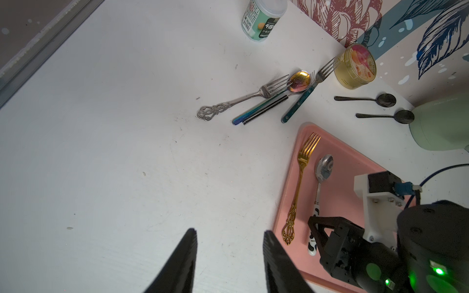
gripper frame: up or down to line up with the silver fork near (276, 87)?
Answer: up
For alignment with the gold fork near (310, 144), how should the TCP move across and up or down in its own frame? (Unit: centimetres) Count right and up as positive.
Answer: (+16.5, -7.1)
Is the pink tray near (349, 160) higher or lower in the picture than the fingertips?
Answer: higher
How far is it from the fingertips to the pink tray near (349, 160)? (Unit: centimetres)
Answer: 39.8
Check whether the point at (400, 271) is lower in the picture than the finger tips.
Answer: yes
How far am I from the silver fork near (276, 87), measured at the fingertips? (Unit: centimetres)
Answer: 32.3
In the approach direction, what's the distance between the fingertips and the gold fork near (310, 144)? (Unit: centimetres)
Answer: 24.5
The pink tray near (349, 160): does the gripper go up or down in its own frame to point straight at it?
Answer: down
